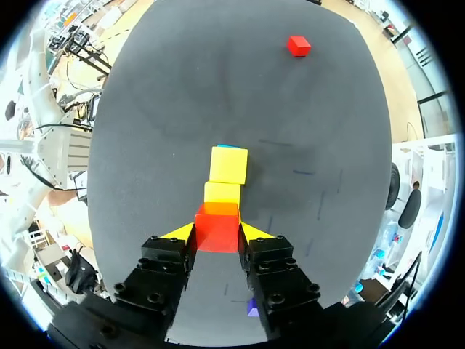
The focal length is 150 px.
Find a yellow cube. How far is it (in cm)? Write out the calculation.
Position in the image: (228, 165)
Opposite edges: (226, 183), (230, 147)
Size in pixels = √((230 - 226)² + (183 - 147)²) = 36 px
True size ≈ 3.0 cm
Depth = focal length × true size / size in pixels = 150 × 3.0 / 36 = 12.5 cm
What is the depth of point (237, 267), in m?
0.219
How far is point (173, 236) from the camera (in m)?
0.078
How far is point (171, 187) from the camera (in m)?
0.226
